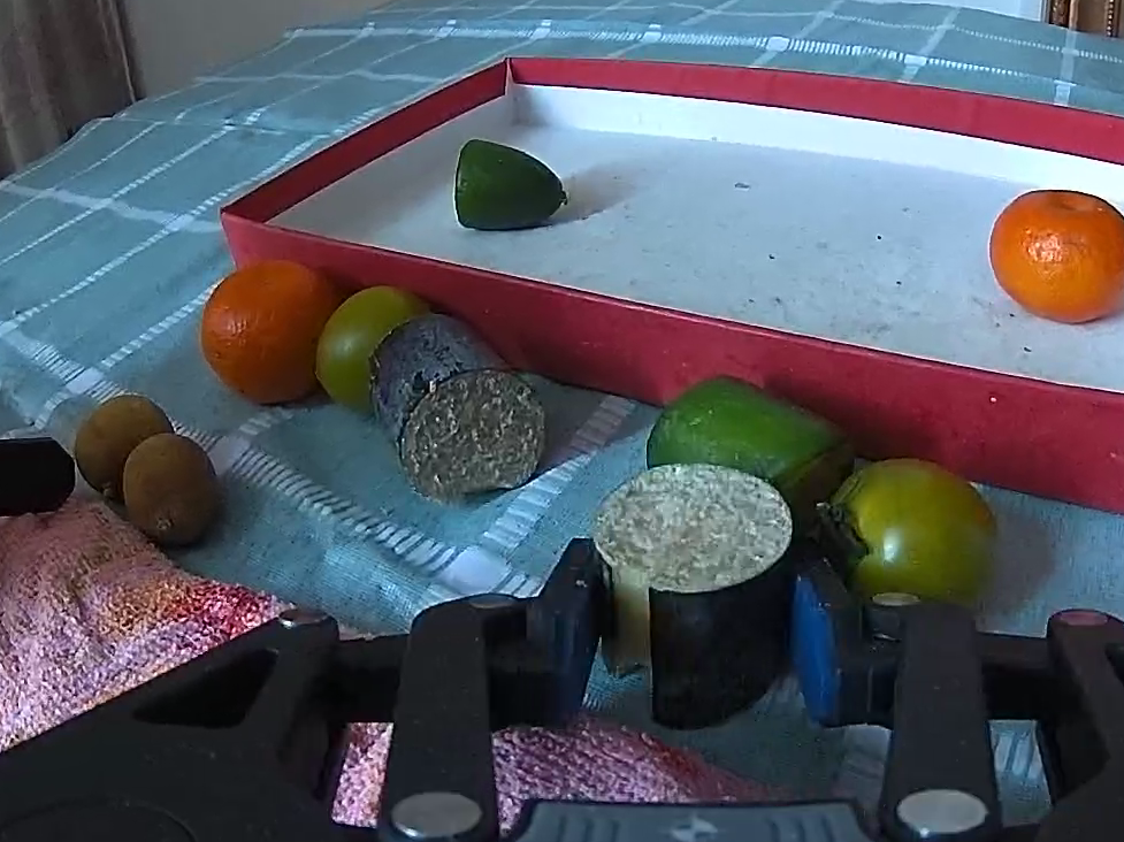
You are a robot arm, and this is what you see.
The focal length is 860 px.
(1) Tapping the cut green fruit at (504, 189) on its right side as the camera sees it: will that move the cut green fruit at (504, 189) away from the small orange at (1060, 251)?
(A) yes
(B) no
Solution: (A) yes
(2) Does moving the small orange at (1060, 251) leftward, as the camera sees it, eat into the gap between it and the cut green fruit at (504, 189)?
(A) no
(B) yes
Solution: (B) yes
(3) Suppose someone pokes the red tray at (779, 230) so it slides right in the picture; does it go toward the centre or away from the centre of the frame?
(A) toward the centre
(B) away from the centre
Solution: (B) away from the centre
